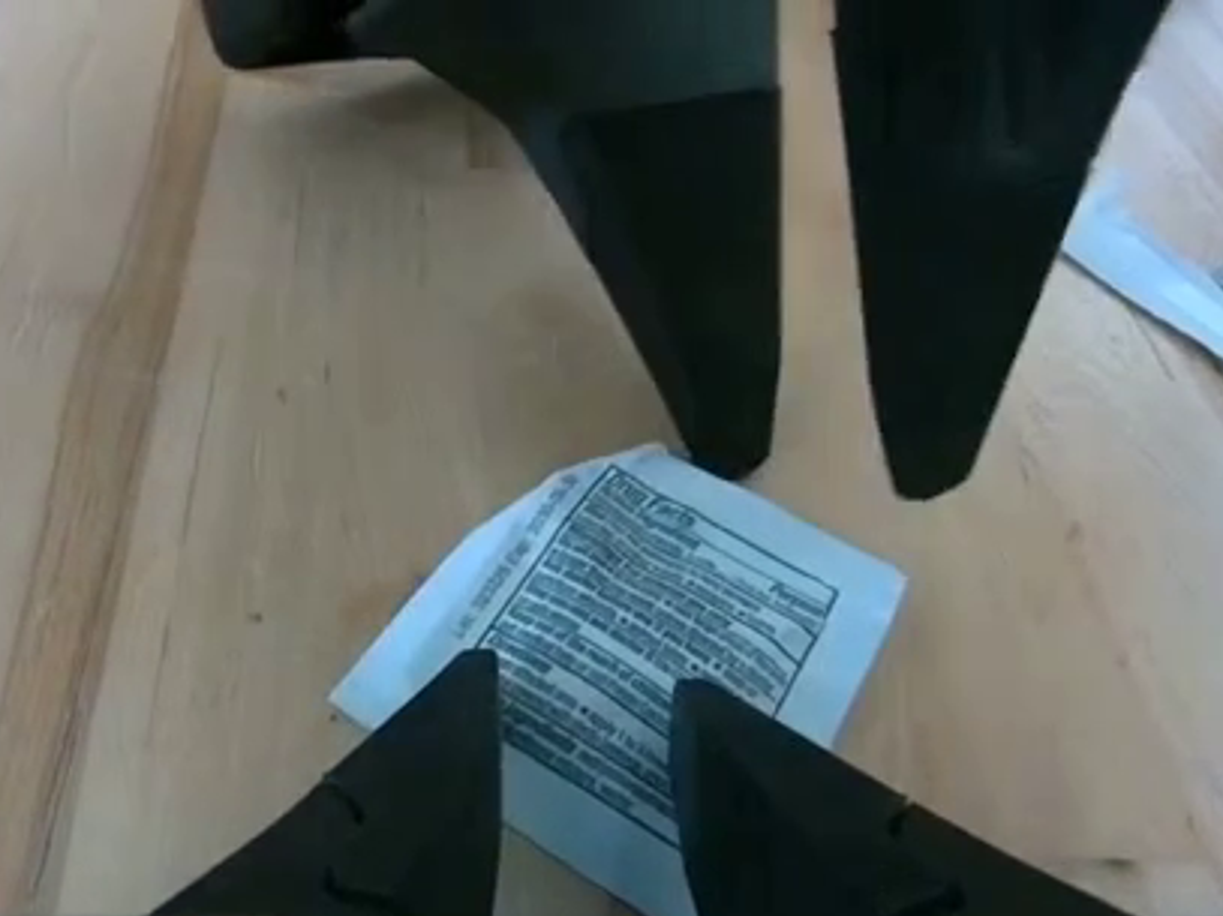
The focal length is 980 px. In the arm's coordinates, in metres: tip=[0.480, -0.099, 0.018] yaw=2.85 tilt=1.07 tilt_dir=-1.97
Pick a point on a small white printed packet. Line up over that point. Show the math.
Small white printed packet: pixel (644, 629)
Going straight down, the gripper lands at: (583, 721)
Gap right in the picture ≈ 0.009 m
Gap up in the picture ≈ 0.013 m
Picture right, in the arm's axes = (cos(yaw), sin(yaw)) = (cos(2.85), sin(2.85)) = (-0.958, 0.287)
Picture up, in the arm's axes = (-sin(yaw), cos(yaw)) = (-0.287, -0.958)
Move = gap right × picture right + gap up × picture up = 0.009 × (-0.958, 0.287) + 0.013 × (-0.287, -0.958) = (-0.012, -0.010) m
Goal = tip + move = (0.480, -0.099) + (-0.012, -0.010) = (0.468, -0.109) m
Length of the move = √((-0.012)² + (-0.010)²) = 0.016 m
Lined up to begin with (within 0.02 m)? 0.016 < 0.02, so yes
